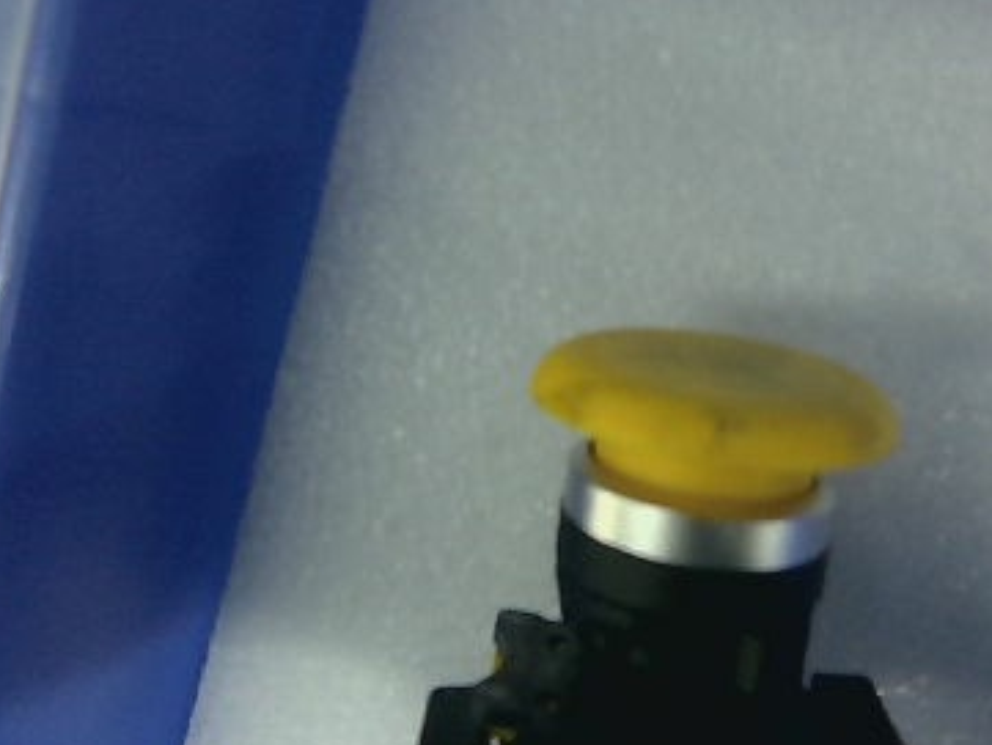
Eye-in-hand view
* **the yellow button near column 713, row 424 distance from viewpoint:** 13 cm
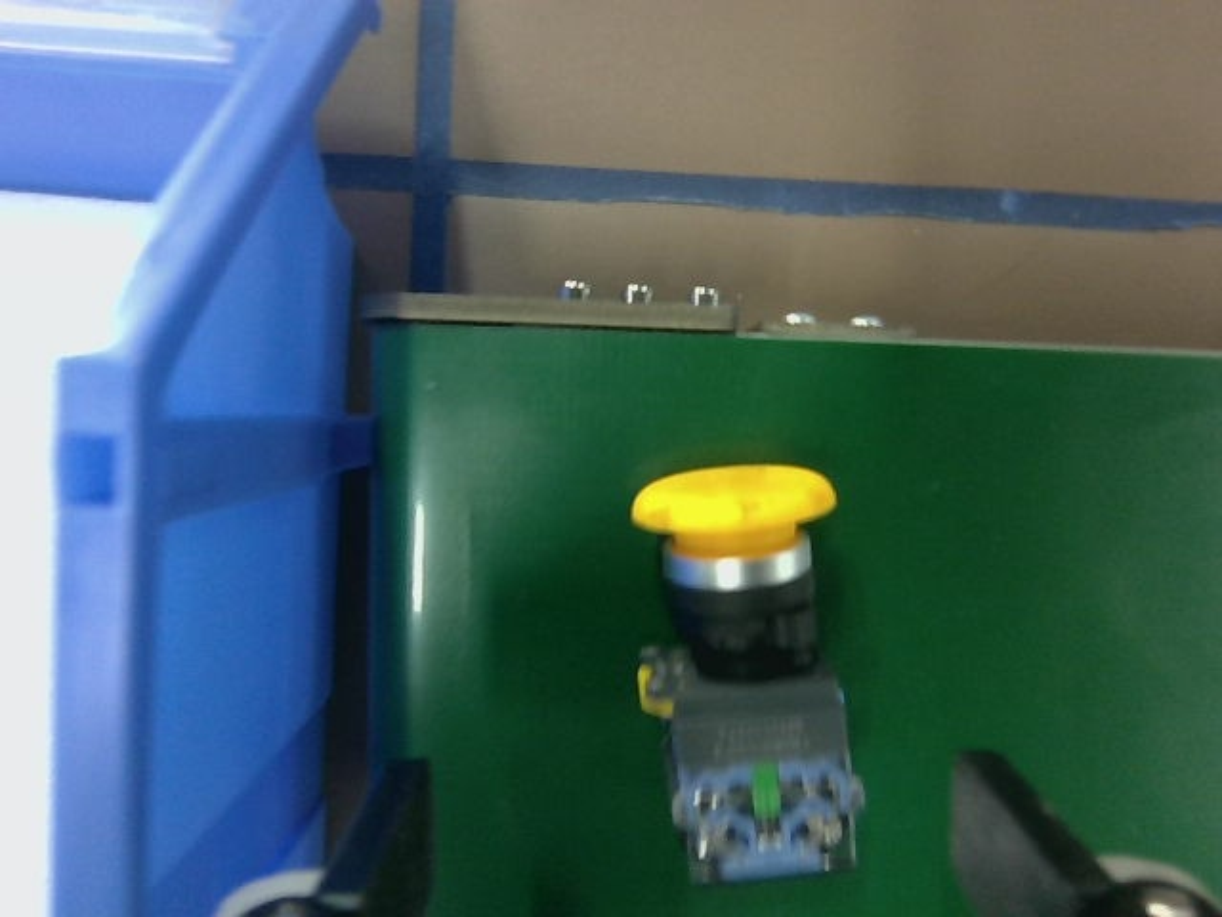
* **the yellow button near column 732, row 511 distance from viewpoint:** 18 cm
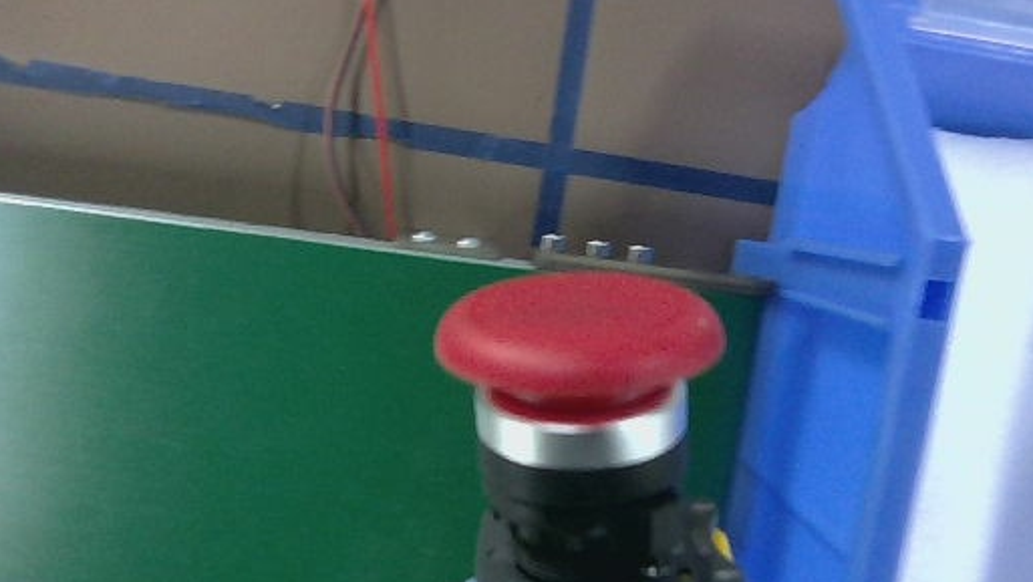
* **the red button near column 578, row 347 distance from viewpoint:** 13 cm
